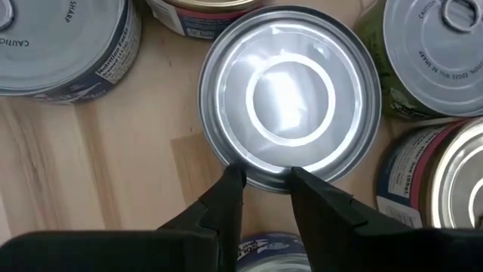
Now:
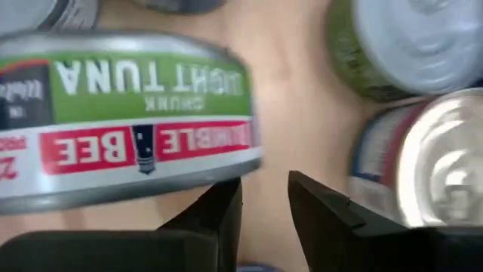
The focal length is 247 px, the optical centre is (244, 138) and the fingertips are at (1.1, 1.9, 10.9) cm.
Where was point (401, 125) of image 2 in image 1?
[432, 144]
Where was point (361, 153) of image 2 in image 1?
[388, 172]
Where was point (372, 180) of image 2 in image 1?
[399, 202]
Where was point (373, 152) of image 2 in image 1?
[400, 171]
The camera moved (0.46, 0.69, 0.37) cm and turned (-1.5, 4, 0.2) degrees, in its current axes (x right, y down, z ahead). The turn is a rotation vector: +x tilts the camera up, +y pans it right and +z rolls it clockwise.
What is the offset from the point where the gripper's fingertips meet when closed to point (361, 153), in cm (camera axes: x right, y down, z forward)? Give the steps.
Same point in image 1: (388, 172)
Lens distortion: small
Without the rotation = (388, 172) rotated by (1.5, -4, -0.2) degrees = (365, 164)
Parallax in y = 164 − 153 = 11 px
Pixels from centre = 164 − 138 = 26 px
Depth = (focal length × move down − pixels from centre × move ahead) / parallax = (247 × 0.69 − 26 × 0.37) / 11 = (170.43 − 9.62) / 11 = 160.81 / 11 = 14.6 cm
Right of the camera = (x − centre x) × depth / focal length = (361 − 244) × 14.6 / 247 = 6.9 cm
Down from the camera = (y − centre y) × depth / focal length = (153 − 138) × 14.6 / 247 = 0.9 cm
Offset = (right, down, depth) − fingertips = (6.9, 0.9, 14.6) − (1.1, 1.9, 10.9) = (5.8, -1.0, 3.7) cm
Between the fingers? no
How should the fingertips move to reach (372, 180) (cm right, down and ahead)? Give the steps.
Same point in image 1: (399, 202)
Lens distortion: small
Without the rotation = (399, 202) rotated by (1.5, -4, -0.2) degrees = (375, 192)
Parallax in y = 192 − 180 = 12 px
Pixels from centre = 192 − 138 = 54 px
Depth = (focal length × move down − pixels from centre × move ahead) / parallax = (247 × 0.69 − 54 × 0.37) / 12 = (170.43 − 19.98) / 12 = 150.45 / 12 = 12.5 cm
Right of the camera = (x − centre x) × depth / focal length = (372 − 244) × 12.5 / 247 = 6.5 cm
Down from the camera = (y − centre y) × depth / focal length = (180 − 138) × 12.5 / 247 = 2.1 cm
Offset = (right, down, depth) − fingertips = (6.5, 2.1, 12.5) − (1.1, 1.9, 10.9) = (5.4, 0.2, 1.6) cm
Between the fingers? no
